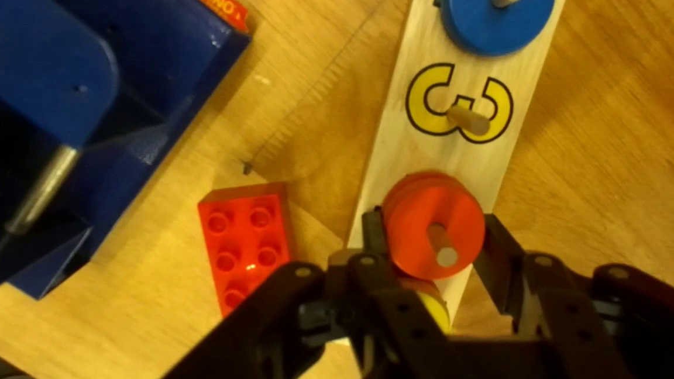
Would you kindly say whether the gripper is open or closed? Open, around the red piece
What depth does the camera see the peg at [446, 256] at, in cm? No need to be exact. Approximately 15 centimetres
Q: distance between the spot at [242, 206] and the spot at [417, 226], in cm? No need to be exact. Approximately 7 centimetres
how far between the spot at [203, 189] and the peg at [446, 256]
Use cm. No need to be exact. Approximately 10 centimetres
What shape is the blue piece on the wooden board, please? The blue piece is a round disc.
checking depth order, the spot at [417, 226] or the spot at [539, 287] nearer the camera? The spot at [539, 287]
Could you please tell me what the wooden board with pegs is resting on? The wooden board is resting on a wooden surface.
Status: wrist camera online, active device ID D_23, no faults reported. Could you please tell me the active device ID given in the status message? D_23
